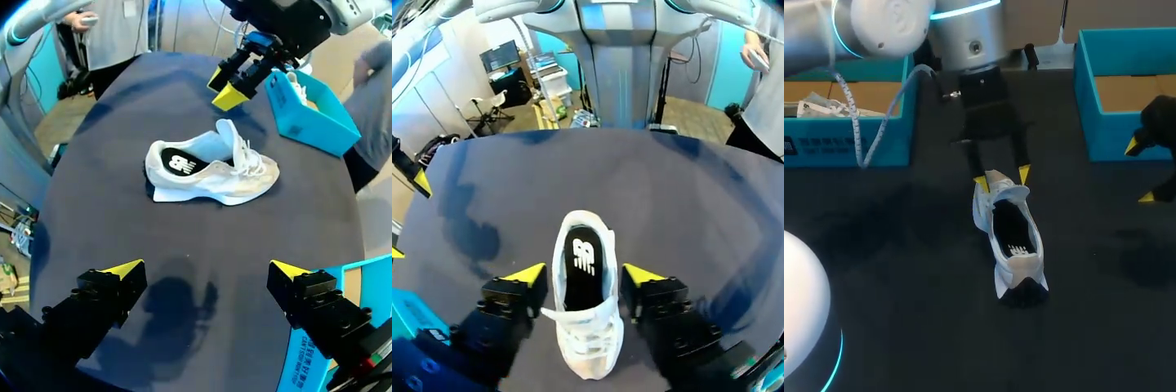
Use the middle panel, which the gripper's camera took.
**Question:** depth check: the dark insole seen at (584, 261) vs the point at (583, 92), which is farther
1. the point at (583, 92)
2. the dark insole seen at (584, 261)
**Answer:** 1

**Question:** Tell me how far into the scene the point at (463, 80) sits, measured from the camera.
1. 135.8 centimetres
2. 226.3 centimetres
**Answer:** 1

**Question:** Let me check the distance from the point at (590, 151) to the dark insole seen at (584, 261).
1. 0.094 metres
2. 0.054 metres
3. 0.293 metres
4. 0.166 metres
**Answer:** 3

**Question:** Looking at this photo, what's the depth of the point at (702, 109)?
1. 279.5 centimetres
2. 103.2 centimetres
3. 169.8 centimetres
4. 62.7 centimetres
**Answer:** 3

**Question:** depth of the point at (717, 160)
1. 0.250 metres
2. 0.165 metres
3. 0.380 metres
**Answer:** 3

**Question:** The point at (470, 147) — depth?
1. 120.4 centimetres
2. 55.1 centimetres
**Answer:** 2

